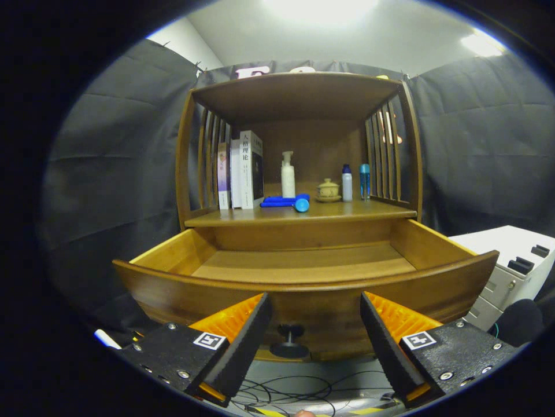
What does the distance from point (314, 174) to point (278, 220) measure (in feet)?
1.278

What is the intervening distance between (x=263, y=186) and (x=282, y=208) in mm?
232

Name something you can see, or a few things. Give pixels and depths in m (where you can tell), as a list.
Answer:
- table (310, 215): 0.386 m
- white filing cabinet (512, 269)
- white pump bottle (288, 175): 0.604 m
- knob (289, 339)
- small lidded pot (328, 190): 0.578 m

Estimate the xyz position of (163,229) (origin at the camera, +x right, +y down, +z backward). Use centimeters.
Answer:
(-67.3, 12.7, -95.7)

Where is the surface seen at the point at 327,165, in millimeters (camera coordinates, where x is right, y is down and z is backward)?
(185, -188, -686)

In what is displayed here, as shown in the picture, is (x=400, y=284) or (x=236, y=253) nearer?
(x=400, y=284)

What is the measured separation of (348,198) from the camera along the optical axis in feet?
1.886

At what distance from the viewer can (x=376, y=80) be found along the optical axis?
1.003 ft

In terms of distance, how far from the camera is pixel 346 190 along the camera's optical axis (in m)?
0.574

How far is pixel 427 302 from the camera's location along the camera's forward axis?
0.115 metres

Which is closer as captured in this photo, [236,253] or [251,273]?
[251,273]

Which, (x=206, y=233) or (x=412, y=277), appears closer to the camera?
(x=412, y=277)

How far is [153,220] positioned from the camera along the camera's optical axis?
0.915 metres

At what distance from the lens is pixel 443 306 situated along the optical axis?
11.1 centimetres

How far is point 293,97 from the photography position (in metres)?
0.459

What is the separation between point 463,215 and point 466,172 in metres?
0.293

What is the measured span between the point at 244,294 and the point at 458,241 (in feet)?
2.115

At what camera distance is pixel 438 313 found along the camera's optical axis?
4.45 inches
